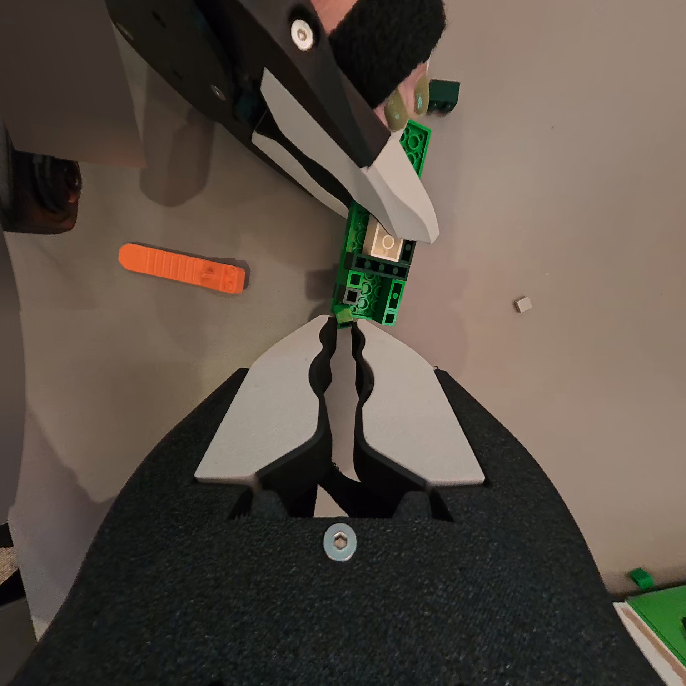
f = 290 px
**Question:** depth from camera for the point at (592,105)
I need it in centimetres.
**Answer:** Maybe 16.5 cm.

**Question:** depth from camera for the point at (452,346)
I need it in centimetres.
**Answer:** Maybe 19.2 cm.

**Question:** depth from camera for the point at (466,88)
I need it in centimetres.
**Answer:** Maybe 16.2 cm.

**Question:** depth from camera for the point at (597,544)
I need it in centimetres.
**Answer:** Maybe 22.5 cm.

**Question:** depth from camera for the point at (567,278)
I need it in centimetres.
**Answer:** Maybe 18.5 cm.

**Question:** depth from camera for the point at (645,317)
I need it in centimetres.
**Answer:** Maybe 19.1 cm.

